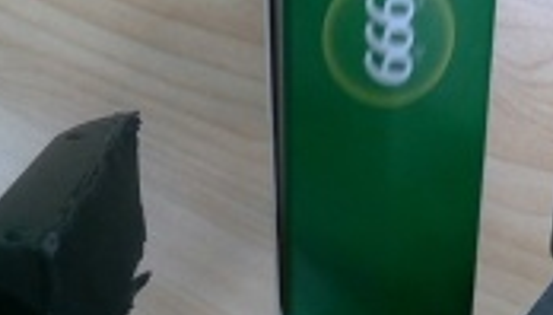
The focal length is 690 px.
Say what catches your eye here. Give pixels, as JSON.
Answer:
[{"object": "yellow ring", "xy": [389, 36]}]

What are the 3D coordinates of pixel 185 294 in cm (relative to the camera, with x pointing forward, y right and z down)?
(25.4, -3.3, 4.9)

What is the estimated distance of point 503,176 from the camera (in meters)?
0.242

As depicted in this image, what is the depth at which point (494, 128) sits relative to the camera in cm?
23.7

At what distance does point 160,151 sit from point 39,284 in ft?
0.556

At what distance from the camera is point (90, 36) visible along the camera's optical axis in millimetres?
226

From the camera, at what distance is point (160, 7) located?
22.3 cm

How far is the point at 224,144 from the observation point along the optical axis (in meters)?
0.237

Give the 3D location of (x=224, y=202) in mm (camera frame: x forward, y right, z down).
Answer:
(244, -18, 15)

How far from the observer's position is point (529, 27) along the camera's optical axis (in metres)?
0.227

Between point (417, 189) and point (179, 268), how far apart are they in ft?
0.512

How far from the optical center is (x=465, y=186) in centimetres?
11.0

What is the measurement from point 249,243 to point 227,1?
8.5cm

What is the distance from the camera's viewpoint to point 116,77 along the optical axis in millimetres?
230
